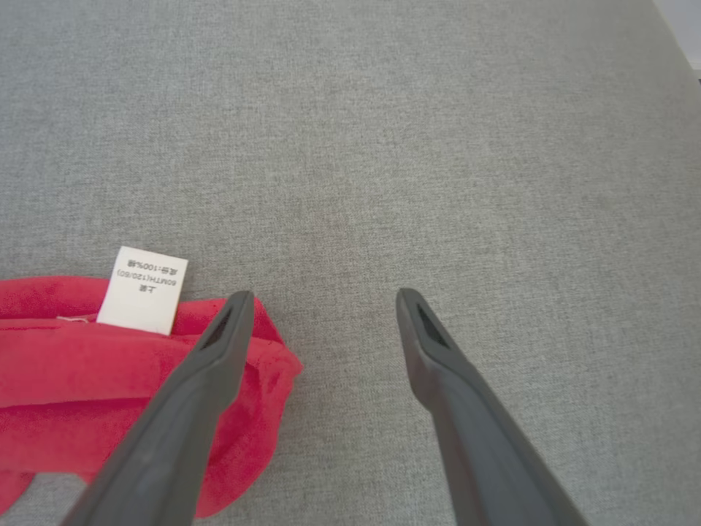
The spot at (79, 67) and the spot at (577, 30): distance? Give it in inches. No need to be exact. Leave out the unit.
12
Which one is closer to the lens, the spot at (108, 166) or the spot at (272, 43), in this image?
spot at (108, 166)
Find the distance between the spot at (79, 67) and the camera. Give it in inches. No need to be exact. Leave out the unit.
8
